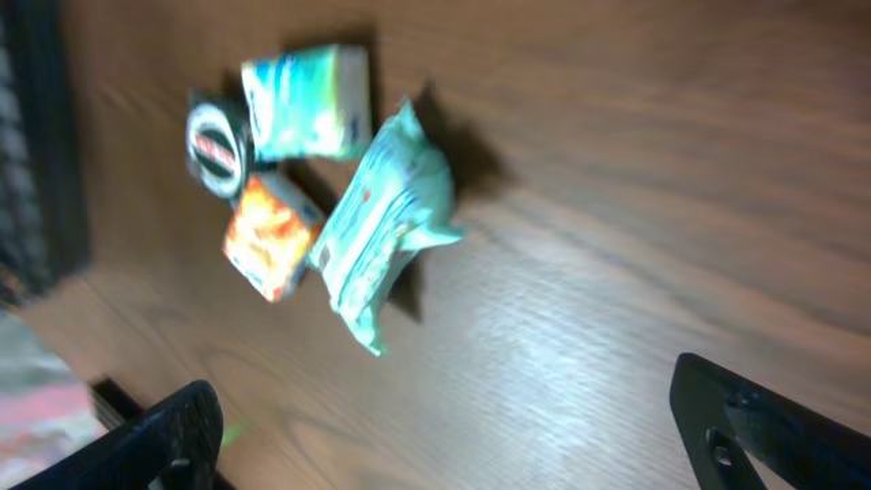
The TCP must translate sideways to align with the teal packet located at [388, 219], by 0.8 inches to the left.
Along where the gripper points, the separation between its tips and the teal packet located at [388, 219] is 4.7 inches.
